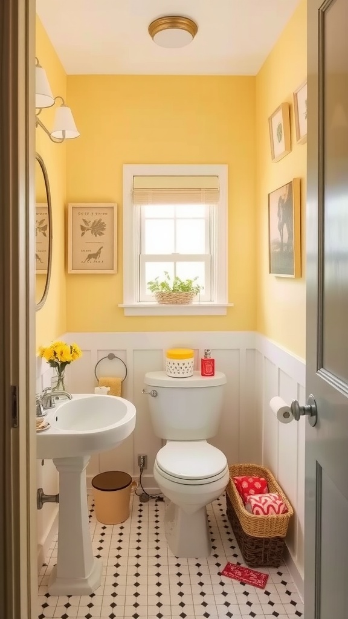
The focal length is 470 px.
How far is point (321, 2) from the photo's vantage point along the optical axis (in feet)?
3.90

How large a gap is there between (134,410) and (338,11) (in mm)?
1677

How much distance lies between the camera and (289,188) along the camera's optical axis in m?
2.21

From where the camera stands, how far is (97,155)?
2910mm

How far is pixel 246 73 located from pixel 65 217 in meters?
1.42

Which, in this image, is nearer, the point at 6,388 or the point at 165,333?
the point at 6,388

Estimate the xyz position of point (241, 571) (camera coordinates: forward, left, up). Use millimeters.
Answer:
(2250, -322, -1250)

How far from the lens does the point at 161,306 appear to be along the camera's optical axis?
295 cm

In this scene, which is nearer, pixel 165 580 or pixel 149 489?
pixel 165 580

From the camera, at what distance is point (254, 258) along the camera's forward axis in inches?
118

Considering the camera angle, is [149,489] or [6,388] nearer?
[6,388]

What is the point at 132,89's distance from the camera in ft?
9.48

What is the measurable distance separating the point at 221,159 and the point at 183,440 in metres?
1.73

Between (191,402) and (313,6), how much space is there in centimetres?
202

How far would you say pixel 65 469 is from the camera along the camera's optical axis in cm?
208

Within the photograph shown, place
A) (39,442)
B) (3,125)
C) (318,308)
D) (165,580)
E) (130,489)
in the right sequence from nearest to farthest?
(3,125) < (318,308) < (39,442) < (165,580) < (130,489)

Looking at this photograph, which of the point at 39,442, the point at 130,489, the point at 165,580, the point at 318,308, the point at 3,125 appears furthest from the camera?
the point at 130,489

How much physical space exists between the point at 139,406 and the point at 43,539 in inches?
36.7

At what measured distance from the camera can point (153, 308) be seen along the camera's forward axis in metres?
2.96

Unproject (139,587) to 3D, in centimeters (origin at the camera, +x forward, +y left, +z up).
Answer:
(213, 16, -126)

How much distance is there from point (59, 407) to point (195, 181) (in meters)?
1.60

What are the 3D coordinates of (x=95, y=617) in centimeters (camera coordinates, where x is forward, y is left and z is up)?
(194, 33, -127)

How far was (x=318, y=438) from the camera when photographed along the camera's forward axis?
3.92ft
